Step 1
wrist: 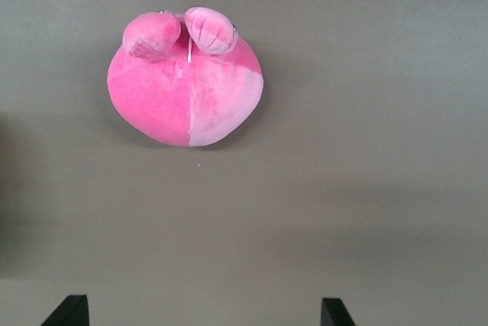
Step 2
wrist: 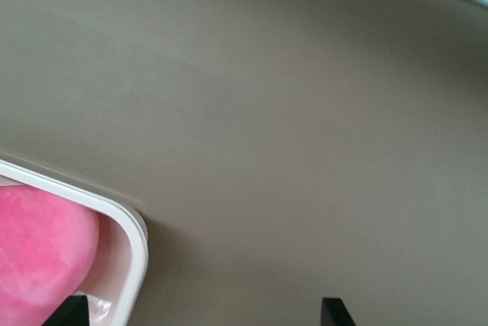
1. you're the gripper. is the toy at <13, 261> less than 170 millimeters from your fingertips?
no
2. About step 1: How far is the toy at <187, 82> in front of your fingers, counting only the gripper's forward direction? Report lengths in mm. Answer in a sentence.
The gripper's remaining advance to be level with the toy at <187, 82> is 269 millimeters.
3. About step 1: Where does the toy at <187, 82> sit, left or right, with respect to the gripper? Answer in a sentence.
With respect to the fingers, the toy at <187, 82> is located on the left.
